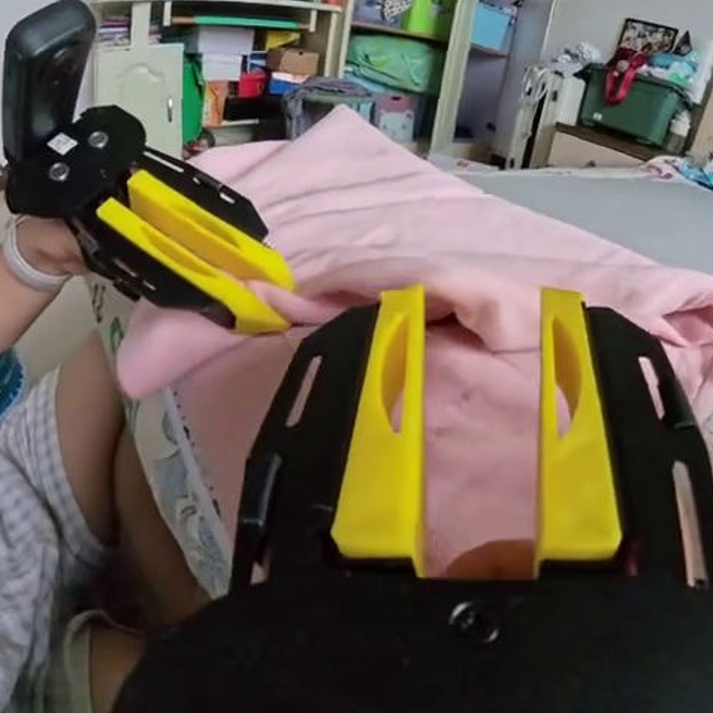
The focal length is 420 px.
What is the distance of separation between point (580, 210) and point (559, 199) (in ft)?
0.181

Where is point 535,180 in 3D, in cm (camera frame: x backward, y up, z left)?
(-76.7, 36.7, -36.0)

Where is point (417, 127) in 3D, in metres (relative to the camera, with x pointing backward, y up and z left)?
(-2.529, 1.506, -0.341)

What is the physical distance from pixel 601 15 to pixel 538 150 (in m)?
1.052

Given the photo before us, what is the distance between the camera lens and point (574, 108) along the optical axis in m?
1.814

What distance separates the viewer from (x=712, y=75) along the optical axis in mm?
1333

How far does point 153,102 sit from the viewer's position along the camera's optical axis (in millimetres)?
1728

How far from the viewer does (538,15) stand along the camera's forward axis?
6.626ft

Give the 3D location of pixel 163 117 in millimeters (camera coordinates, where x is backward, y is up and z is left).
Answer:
(-1795, 1080, 1005)

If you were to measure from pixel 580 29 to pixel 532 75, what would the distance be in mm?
671

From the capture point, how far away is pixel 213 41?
1.858 metres

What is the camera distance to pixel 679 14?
1.328 meters

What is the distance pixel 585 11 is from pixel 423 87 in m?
1.172

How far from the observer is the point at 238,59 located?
2.010m

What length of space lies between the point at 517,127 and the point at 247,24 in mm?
1585

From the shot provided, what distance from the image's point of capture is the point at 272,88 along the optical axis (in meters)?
1.977

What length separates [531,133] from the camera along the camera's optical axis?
1.987 metres

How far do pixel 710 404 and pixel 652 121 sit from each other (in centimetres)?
211.1
